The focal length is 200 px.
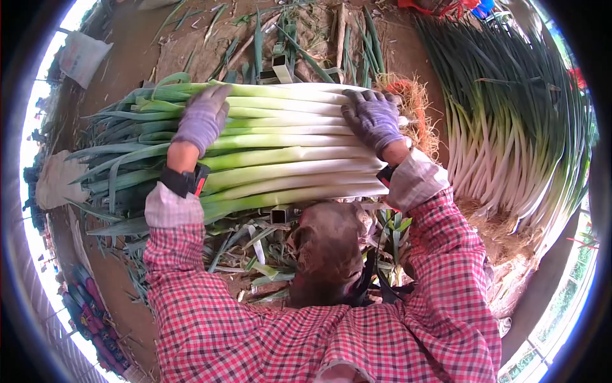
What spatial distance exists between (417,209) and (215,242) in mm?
811

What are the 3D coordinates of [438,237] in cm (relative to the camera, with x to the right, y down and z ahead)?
(18.5, 6.5, 22.2)

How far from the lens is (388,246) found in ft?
2.348

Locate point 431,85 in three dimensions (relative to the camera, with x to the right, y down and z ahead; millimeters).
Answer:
(563, -473, 651)

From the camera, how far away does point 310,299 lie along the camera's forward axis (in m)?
0.340

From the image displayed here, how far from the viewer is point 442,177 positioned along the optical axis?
252mm

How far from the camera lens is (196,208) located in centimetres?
25.2

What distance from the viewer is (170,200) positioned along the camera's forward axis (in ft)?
0.718

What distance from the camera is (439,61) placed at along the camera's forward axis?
61.0 centimetres

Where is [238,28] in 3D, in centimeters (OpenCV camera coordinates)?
(-34.6, -83.4, 70.5)

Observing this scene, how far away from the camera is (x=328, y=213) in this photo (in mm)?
309

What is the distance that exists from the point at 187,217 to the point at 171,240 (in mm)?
42

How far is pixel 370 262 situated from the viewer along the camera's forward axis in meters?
0.509

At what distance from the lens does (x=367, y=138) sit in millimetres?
328
